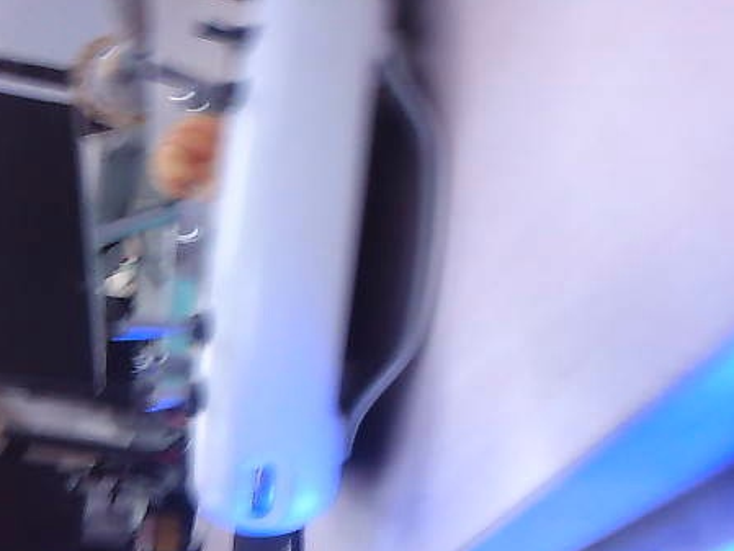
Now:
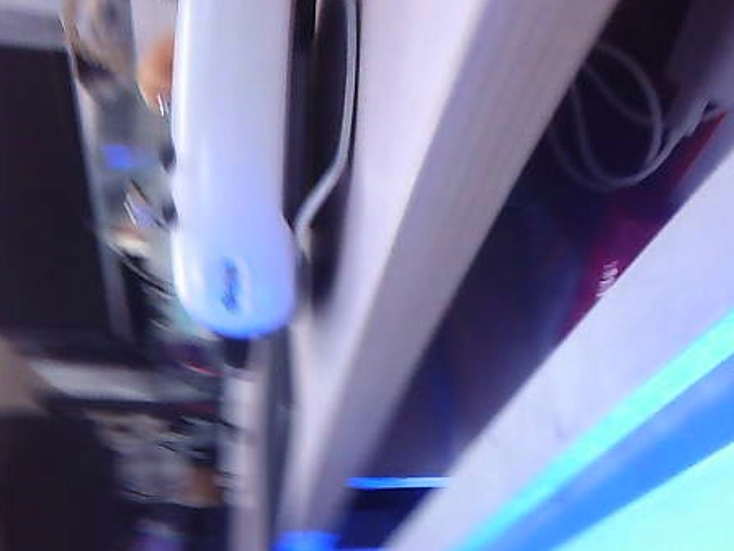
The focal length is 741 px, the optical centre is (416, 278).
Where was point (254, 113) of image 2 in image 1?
[309, 288]
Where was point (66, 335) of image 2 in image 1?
[39, 386]
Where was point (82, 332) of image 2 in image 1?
[57, 384]
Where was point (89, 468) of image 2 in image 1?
[48, 512]
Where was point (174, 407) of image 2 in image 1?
[144, 455]
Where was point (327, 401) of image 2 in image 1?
out of view
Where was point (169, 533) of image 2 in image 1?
out of view
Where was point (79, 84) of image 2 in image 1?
[82, 136]
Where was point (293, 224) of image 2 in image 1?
[340, 415]
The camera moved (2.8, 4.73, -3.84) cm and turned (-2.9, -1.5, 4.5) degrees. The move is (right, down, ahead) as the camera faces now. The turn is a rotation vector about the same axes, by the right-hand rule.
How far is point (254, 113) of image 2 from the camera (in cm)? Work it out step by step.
In image 1: (309, 288)
Lens distortion: small
Without the rotation = (309, 288) rotated by (2.9, 1.5, -4.5) degrees = (328, 258)
Disparity in y = 258 - 113 = 145 px
Pixels from centre = 258 - 278 = -20 px
Depth = (focal length * move down - pixels from centre * move ahead) / disparity = (741 * 4.73 - (-20) * (-3.84)) / 145 = (3504.93 - 76.8) / 145 = 3428.13 / 145 = 23.6 cm
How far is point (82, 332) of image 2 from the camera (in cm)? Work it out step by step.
In image 1: (57, 384)
Lens distortion: small
Without the rotation = (57, 384) rotated by (2.9, 1.5, -4.5) degrees = (91, 371)
Disparity in y = 371 - 332 = 39 px
Pixels from centre = 371 - 278 = 93 px
Depth = (focal length * move down - pixels from centre * move ahead) / disparity = (741 * 4.73 - 93 * (-3.84)) / 39 = (3504.93 - (-357.12)) / 39 = 3862.05 / 39 = 99.0 cm
